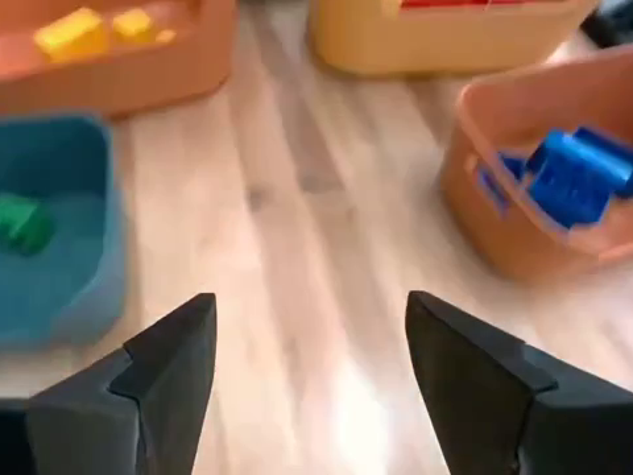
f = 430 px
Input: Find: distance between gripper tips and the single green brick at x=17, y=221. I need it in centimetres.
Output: 26.1 cm
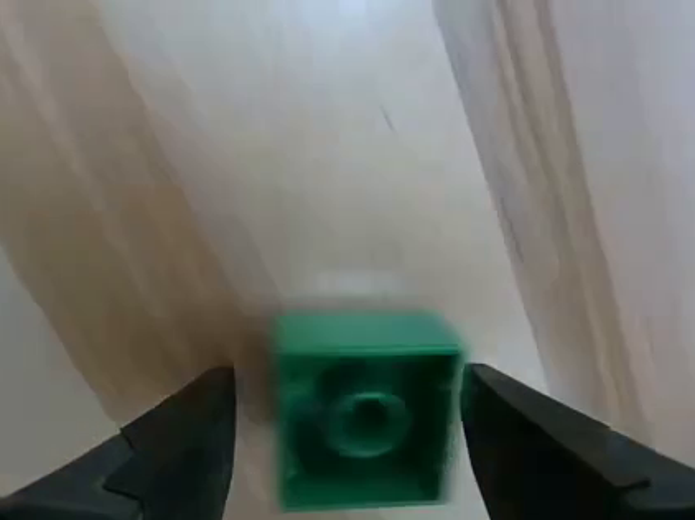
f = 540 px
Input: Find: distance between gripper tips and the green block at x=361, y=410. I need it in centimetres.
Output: 0.6 cm
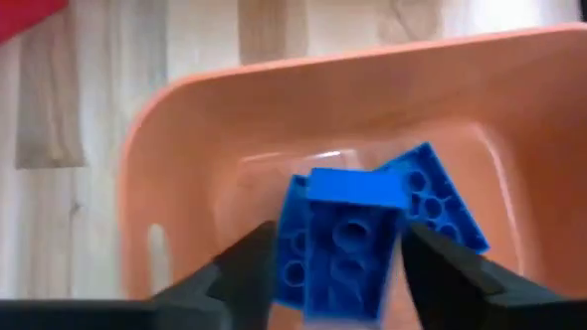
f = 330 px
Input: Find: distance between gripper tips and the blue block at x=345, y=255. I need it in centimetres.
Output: 0.7 cm
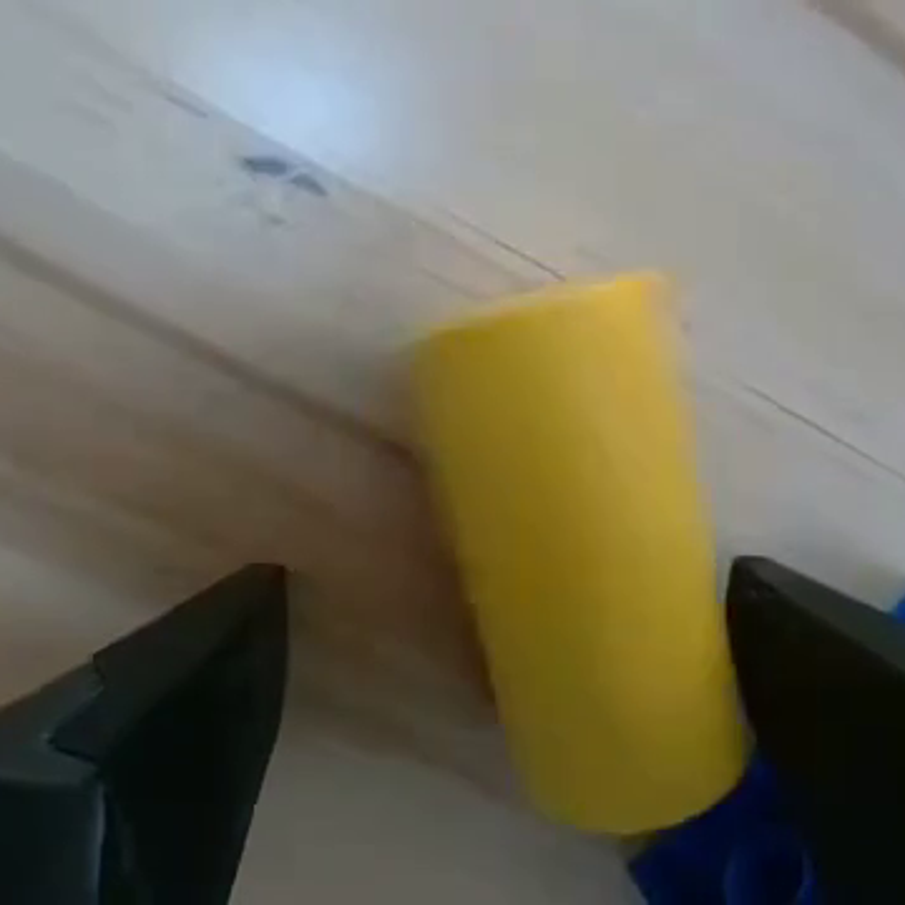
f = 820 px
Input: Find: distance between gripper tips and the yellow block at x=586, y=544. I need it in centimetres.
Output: 2.3 cm
